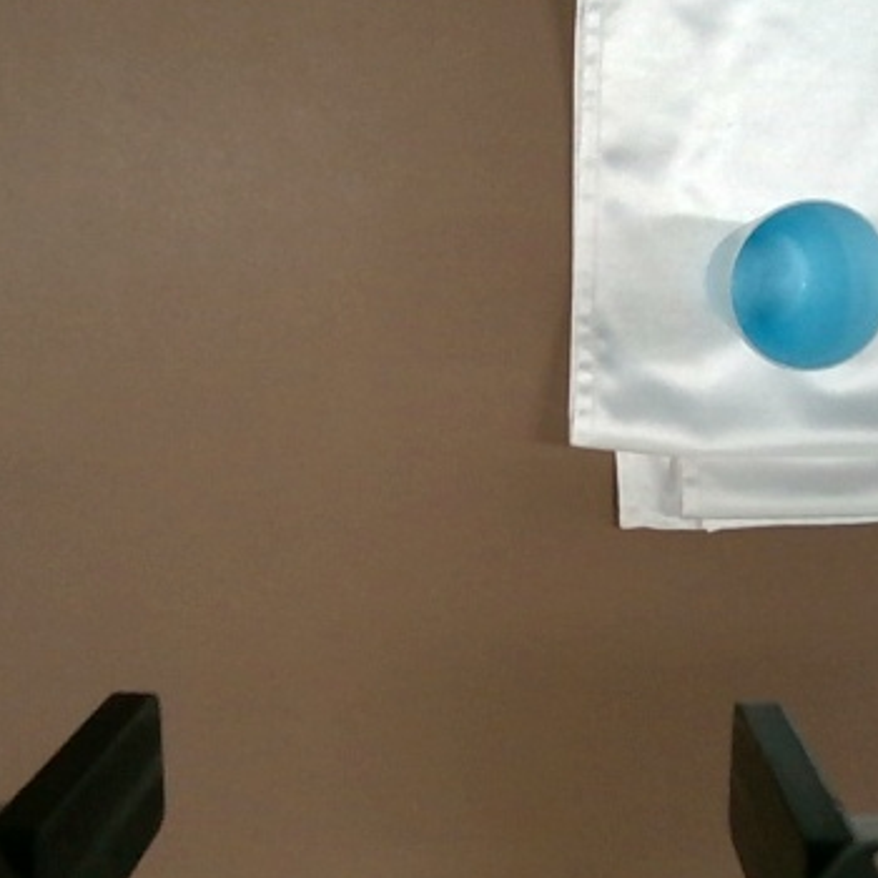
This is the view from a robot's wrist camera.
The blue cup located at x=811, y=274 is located 32.8 centimeters from the end effector's fingertips.
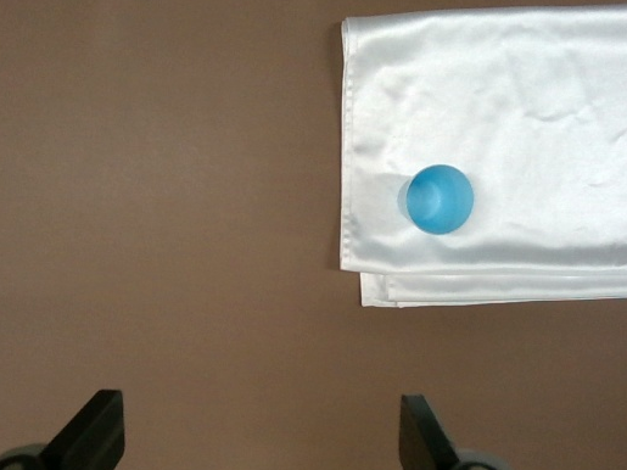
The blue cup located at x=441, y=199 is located 40.3 centimeters from the end effector's fingertips.
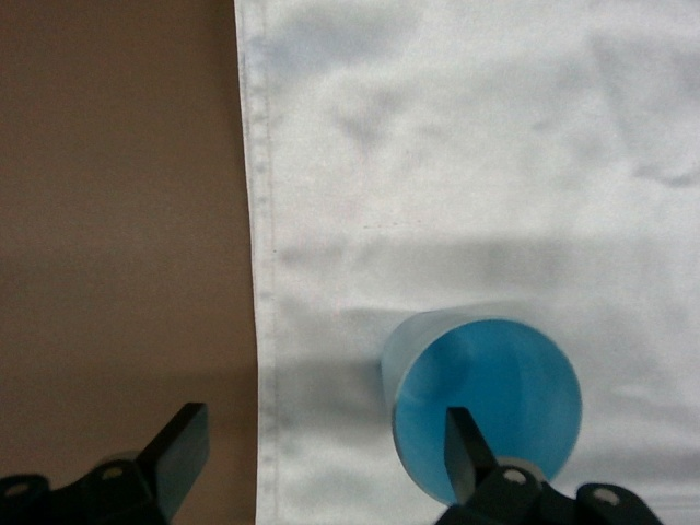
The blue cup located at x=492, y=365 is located 11.2 centimeters from the end effector's fingertips.
